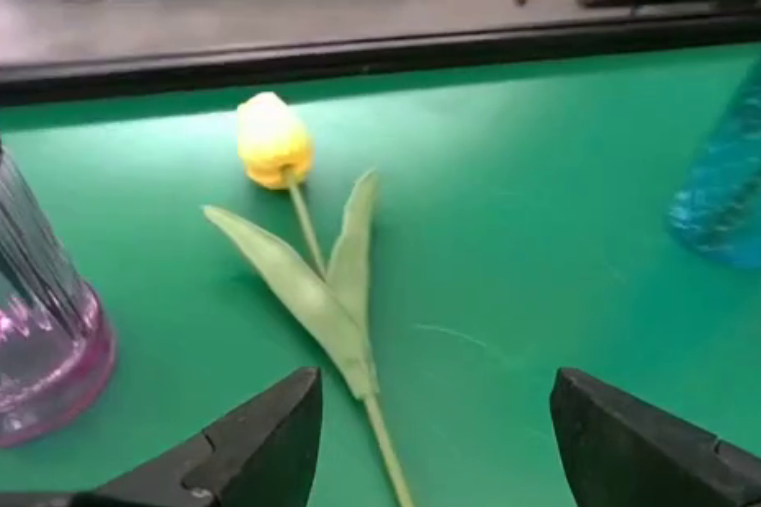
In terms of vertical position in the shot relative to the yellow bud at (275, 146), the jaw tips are further down.
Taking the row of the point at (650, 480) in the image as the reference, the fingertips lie above it.
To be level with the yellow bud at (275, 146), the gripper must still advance 15.3 centimetres.
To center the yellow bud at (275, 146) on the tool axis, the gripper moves 5.5 centimetres to the left and 3.9 centimetres up.
